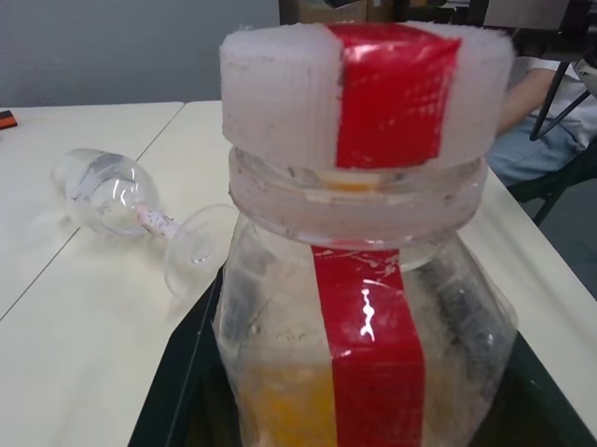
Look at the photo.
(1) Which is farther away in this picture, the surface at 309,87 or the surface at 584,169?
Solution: surface at 584,169
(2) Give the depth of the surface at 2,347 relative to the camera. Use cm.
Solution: 22.6
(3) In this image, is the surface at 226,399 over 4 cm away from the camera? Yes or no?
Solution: Yes.
